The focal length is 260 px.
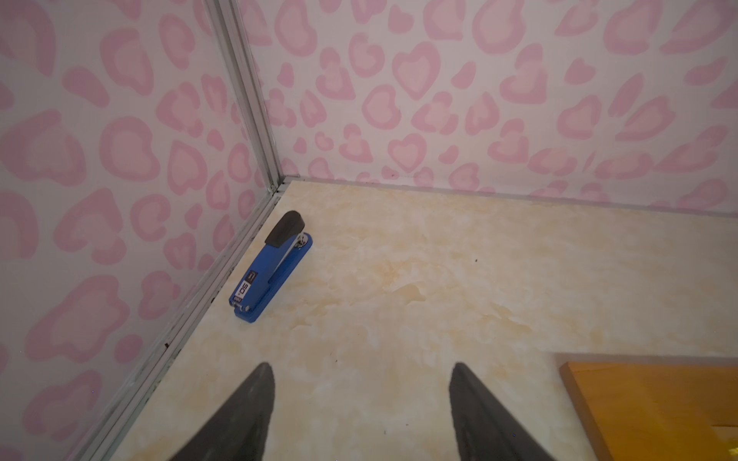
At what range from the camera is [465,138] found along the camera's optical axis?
46.1 cm

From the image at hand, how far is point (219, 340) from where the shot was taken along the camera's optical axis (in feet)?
1.048

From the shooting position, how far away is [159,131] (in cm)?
34.4

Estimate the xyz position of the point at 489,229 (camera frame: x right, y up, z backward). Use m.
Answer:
(0.210, 0.001, -0.420)

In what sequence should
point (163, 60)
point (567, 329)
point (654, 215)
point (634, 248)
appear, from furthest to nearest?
1. point (654, 215)
2. point (634, 248)
3. point (163, 60)
4. point (567, 329)

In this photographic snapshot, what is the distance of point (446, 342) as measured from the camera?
0.989 ft

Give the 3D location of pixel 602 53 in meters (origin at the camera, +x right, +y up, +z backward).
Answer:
(0.331, 0.226, -0.353)

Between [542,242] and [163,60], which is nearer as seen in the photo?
[163,60]

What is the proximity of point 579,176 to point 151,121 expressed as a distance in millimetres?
674

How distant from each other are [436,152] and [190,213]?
436mm

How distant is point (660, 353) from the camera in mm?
279

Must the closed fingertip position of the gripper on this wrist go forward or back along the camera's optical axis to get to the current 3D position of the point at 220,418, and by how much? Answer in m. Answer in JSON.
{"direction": "back", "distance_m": 0.027}

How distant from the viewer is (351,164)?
54.5 centimetres

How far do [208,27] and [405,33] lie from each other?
30.0cm

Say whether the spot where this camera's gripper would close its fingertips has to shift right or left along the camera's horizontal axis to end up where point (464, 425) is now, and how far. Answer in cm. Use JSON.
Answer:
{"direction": "right", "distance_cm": 3.3}

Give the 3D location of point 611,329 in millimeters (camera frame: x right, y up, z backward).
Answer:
(292, -108, -300)

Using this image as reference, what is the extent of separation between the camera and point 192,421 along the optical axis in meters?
0.263

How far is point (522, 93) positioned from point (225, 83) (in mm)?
486

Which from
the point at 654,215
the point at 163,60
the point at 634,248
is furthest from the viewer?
the point at 654,215

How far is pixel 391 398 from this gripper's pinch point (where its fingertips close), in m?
0.207

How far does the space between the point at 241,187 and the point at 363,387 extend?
41.4cm

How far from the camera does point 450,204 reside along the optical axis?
1.544ft

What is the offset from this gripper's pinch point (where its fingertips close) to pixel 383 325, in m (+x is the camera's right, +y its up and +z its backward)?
(0.028, -0.061, -0.225)

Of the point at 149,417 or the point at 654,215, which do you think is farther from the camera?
the point at 654,215

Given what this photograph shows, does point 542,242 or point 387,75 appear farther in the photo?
point 387,75

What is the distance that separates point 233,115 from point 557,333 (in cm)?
57.8

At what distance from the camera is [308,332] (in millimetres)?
320
